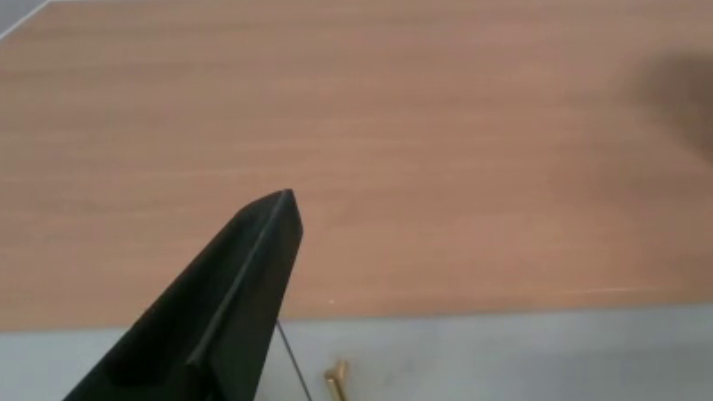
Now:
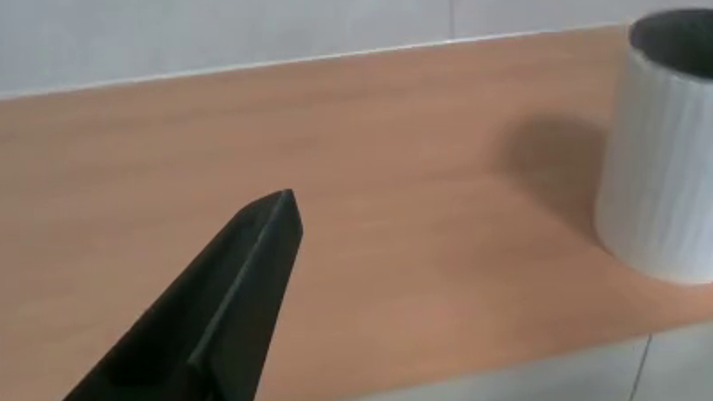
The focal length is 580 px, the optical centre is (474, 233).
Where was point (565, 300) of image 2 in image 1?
[702, 243]
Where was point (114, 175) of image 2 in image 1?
[231, 70]
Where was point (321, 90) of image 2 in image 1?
[447, 9]
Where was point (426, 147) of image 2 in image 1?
[553, 71]
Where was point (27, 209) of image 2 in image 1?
[146, 93]
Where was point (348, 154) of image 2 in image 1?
[467, 70]
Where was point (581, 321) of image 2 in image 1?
out of view
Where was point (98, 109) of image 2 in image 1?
[226, 12]
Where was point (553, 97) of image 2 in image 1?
[703, 34]
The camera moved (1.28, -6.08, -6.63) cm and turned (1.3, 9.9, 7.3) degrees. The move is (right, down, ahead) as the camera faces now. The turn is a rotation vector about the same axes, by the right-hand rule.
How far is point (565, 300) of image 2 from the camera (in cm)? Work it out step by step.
Match in image 1: (702, 243)
Lens distortion: small
With the camera's turn undone = (702, 243) rotated by (-1.3, -9.9, -7.3) degrees = (593, 234)
Shift in y = 234 − 300 = -66 px
Pixels from centre = 234 − 233 = 1 px
Depth = (focal length × move down − pixels from centre × move ahead) / shift = (580 × (-6.08) − 1 × (-6.63)) / (-66) = (-3526.4 − (-6.63)) / (-66) = -3519.77 / (-66) = 53.3 cm
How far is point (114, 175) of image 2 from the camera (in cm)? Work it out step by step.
Match in image 1: (231, 70)
Lens distortion: small
With the camera's turn undone = (231, 70) rotated by (-1.3, -9.9, -7.3) degrees = (84, 111)
Shift in y = 111 − 175 = -64 px
Pixels from centre = 111 − 233 = -122 px
Depth = (focal length × move down − pixels from centre × move ahead) / shift = (580 × (-6.08) − (-122) × (-6.63)) / (-64) = (-3526.4 − 808.86) / (-64) = -4335.26 / (-64) = 67.7 cm
